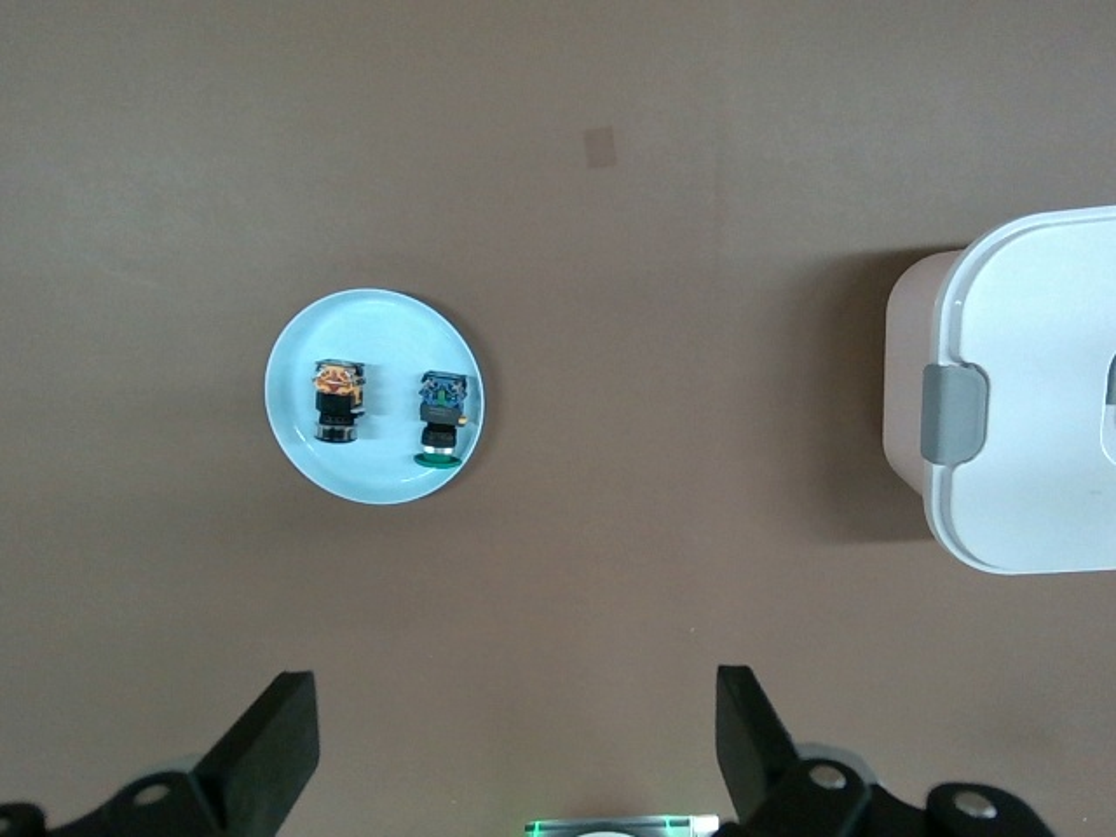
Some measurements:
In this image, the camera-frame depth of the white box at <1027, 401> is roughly 0.41 metres.
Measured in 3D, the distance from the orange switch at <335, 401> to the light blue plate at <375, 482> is 0.09 metres.
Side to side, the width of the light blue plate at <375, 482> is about 0.18 metres.
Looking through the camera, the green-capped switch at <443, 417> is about 0.56 metres away.
